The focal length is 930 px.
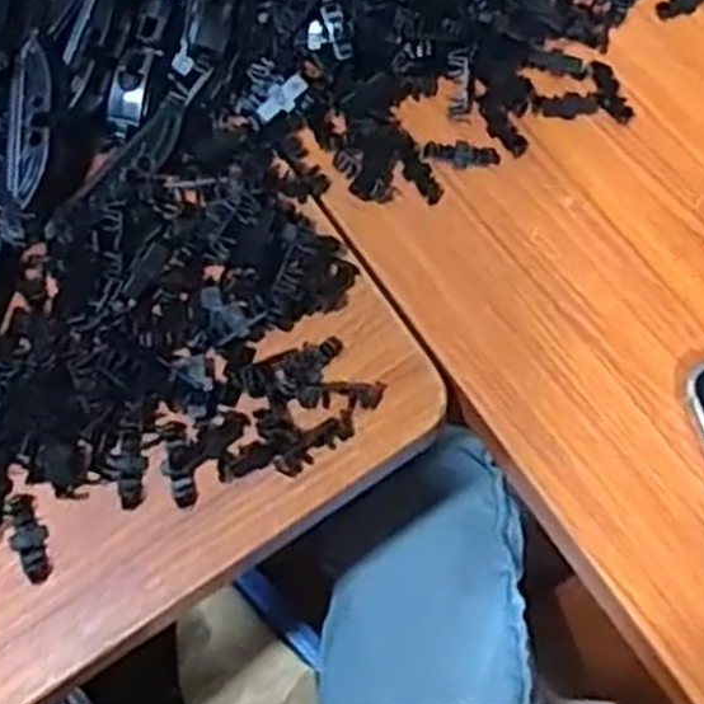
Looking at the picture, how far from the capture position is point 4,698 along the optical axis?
371mm

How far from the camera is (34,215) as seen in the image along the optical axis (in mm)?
397

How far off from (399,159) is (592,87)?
10.4cm

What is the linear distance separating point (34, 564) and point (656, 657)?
241 millimetres

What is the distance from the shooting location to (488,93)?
0.442 m

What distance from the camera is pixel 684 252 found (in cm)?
41.9

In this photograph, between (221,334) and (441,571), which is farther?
(441,571)

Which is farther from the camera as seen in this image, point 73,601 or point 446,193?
point 446,193

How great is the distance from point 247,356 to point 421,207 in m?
0.107

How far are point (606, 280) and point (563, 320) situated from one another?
0.028 m

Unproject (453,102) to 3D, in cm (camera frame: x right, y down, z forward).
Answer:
(5.0, -12.4, 44.9)

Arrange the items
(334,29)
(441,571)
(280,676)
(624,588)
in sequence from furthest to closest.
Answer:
(280,676) → (441,571) → (334,29) → (624,588)

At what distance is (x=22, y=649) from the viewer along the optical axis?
377 mm

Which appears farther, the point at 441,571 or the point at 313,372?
the point at 441,571

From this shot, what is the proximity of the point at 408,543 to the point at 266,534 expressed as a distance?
202mm

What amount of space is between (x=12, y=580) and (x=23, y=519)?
0.89 inches

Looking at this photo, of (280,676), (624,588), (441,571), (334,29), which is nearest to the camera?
(624,588)

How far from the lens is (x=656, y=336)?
1.339 feet

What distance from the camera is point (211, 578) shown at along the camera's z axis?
380 mm

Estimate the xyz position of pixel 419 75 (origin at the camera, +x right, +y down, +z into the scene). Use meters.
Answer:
(0.033, -0.136, 0.441)

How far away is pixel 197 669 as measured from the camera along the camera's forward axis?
26.91 inches

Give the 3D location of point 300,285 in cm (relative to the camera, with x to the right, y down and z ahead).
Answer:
(-2.2, -3.0, 40.1)

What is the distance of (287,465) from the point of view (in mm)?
392
